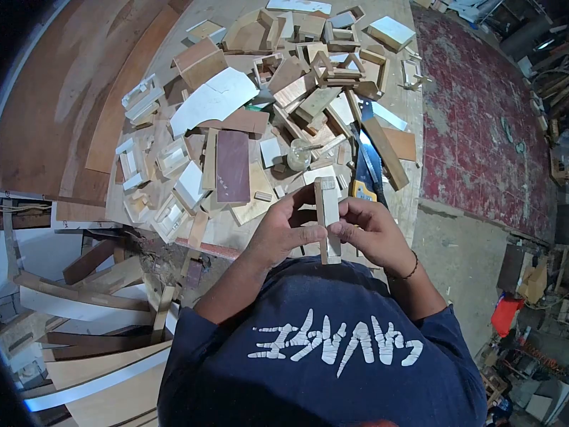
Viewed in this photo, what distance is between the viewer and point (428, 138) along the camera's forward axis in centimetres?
121.1

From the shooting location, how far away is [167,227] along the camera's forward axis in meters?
0.620

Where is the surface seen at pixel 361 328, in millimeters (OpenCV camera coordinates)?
(91, 140, 228)

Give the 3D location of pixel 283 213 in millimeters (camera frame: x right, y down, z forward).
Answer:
(-2, 0, 303)

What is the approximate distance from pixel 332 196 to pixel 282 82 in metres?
0.468

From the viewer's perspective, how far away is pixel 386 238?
24.7 centimetres

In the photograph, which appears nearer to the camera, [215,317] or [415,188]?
[215,317]

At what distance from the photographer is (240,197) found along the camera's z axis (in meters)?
0.586

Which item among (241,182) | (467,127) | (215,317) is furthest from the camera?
(467,127)

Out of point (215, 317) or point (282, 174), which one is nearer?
point (215, 317)

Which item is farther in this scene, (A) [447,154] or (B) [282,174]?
(A) [447,154]

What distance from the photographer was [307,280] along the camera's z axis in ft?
1.138

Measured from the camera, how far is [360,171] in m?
0.618

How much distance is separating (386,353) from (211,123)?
26.86 inches

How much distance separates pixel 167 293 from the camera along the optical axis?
4.459 ft

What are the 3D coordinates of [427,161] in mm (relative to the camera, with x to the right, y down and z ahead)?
(950, -361, 1216)

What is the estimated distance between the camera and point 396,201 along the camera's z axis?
25.23 inches

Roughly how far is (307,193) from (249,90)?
45.9 cm

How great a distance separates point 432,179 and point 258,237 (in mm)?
1411

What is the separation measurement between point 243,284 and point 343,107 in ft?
1.942

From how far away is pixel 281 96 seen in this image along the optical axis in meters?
0.575

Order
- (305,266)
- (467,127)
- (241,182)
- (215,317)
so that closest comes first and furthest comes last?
(215,317) → (305,266) → (241,182) → (467,127)

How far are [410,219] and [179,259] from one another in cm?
141.6
